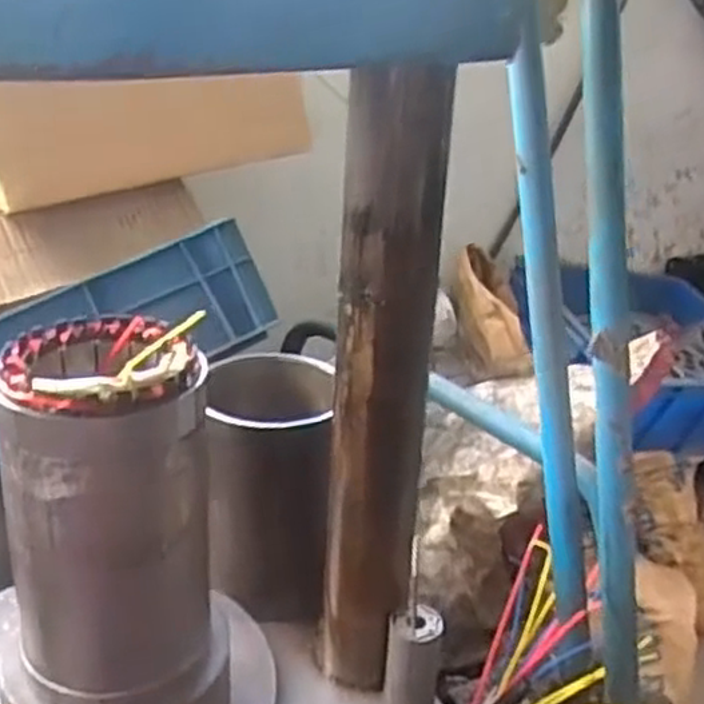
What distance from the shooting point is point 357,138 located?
0.538 m

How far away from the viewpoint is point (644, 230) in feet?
5.234

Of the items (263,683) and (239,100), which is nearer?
(263,683)

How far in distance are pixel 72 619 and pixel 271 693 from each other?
19.3cm

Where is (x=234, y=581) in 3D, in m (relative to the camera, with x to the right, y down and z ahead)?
(-0.096, 0.186, 0.739)

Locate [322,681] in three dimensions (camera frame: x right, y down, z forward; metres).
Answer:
(-0.023, 0.251, 0.699)

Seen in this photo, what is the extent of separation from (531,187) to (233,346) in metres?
0.322

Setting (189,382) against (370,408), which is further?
(370,408)

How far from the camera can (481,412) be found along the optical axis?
0.876 m

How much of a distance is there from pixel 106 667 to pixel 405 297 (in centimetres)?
28.7

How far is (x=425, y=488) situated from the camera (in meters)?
0.938

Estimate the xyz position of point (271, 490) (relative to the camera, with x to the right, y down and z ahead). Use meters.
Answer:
(-0.064, 0.111, 0.727)

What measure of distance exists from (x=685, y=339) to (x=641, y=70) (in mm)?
452

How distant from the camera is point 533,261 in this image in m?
0.707

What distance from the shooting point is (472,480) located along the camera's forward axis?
0.921 meters

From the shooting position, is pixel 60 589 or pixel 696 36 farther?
pixel 696 36

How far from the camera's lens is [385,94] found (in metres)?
0.522

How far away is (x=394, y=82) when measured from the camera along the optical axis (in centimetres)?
51.8

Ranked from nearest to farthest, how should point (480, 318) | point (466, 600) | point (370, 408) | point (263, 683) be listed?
point (370, 408)
point (263, 683)
point (466, 600)
point (480, 318)

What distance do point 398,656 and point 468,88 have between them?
2.576ft

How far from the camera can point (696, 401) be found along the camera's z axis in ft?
4.209

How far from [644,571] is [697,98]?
803mm

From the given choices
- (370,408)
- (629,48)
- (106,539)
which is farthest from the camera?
(629,48)
